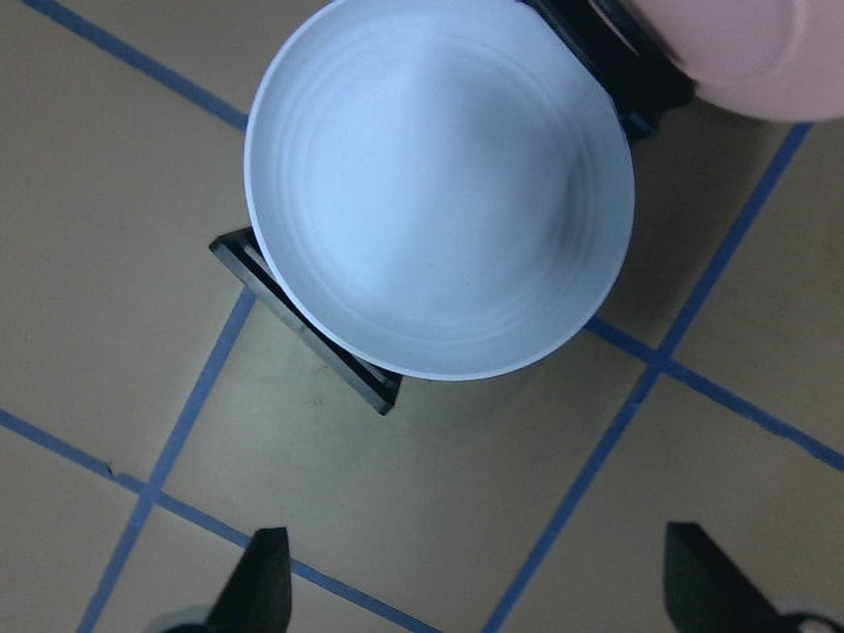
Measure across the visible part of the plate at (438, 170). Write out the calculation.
True size ≈ 19.1 cm
Opposite edges: (247, 189), (632, 189)
Size in the image = 632 - 247 = 385 px
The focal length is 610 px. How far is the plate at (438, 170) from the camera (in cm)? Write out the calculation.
Distance = focal length · true size / size in the image = 610 · 19.1 / 385 = 30.3 cm
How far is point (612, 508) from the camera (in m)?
0.369
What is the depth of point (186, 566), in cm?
38.0
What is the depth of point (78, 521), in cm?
37.2
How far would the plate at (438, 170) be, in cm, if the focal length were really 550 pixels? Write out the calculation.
Distance = focal length · true size / size in the image = 550 · 19.1 / 385 = 27.3 cm
